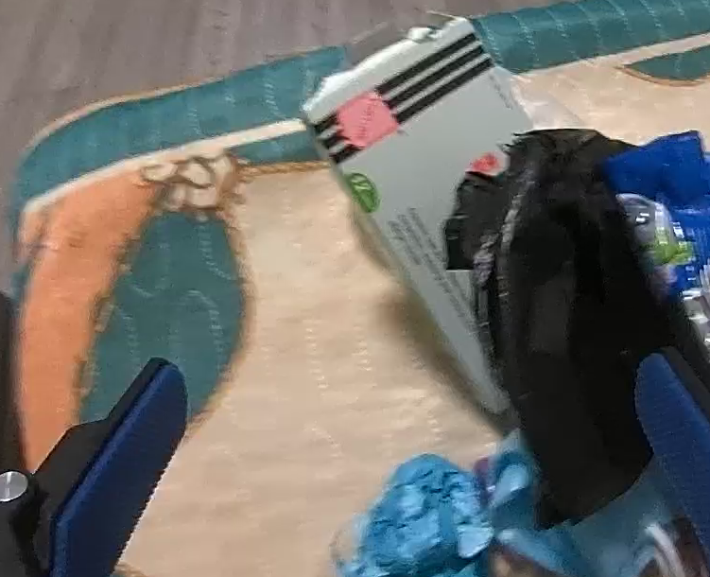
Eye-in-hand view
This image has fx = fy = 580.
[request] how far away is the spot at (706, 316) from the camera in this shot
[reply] 12.1 cm
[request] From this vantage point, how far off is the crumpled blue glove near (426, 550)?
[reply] 17.3 cm
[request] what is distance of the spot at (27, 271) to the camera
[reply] 25.3 cm
